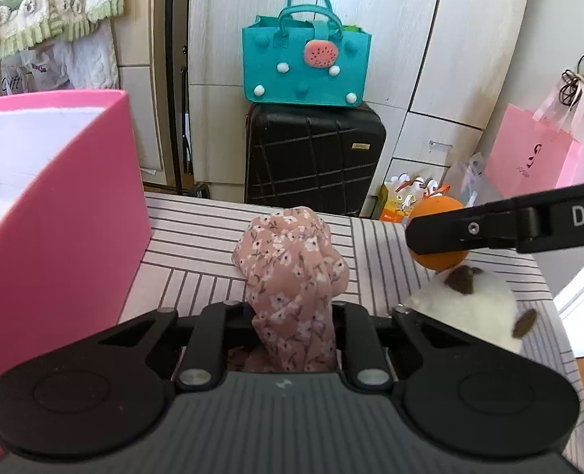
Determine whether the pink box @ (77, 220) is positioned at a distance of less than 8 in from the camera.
Yes.
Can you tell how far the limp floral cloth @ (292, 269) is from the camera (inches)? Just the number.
3.9
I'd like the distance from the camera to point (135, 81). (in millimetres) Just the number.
867
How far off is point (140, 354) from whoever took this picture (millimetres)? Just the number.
65
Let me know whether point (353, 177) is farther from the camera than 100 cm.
No.
